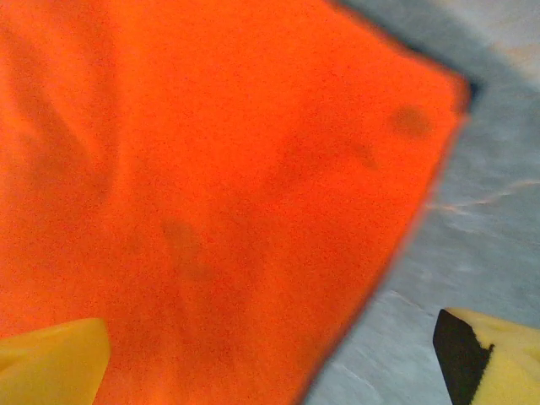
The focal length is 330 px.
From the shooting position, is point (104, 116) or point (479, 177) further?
point (479, 177)

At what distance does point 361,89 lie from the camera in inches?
3.91

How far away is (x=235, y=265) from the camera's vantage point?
0.107m

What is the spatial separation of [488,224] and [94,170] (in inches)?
9.16

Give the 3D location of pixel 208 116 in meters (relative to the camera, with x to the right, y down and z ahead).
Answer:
(-0.018, -0.027, 0.105)

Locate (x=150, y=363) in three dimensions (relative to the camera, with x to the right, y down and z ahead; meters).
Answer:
(-0.039, 0.054, 0.111)

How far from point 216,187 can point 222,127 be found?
1.9cm

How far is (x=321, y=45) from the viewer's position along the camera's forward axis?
0.330 ft

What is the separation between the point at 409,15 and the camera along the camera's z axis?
0.232 meters

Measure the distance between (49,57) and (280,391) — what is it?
0.135m

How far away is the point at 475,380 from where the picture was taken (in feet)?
0.251

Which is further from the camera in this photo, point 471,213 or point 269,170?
point 471,213

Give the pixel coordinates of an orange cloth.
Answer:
(466,83)

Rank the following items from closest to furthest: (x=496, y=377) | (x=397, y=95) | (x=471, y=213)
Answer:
(x=496, y=377) < (x=397, y=95) < (x=471, y=213)

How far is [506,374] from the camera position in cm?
6.7

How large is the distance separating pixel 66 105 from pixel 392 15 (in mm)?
221

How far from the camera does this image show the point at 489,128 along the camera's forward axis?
0.740ft

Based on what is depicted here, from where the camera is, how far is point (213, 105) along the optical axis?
0.105 meters
